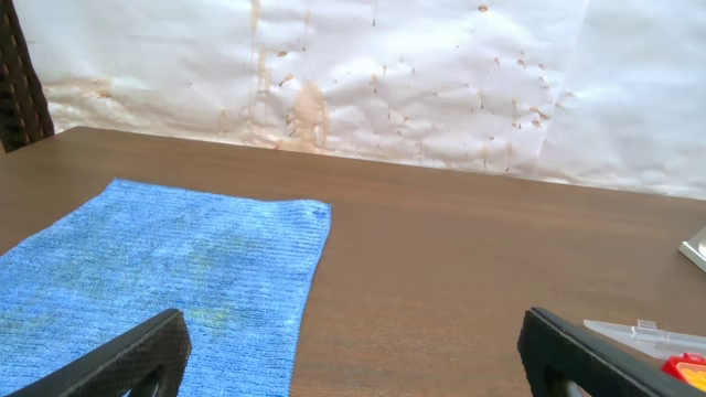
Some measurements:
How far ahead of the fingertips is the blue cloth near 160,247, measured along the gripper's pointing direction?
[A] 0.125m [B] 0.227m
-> B
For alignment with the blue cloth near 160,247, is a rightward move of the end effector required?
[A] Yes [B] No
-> B
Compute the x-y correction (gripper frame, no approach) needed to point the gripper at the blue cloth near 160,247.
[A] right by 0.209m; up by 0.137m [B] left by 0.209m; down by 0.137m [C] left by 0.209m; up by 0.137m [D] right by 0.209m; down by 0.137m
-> B
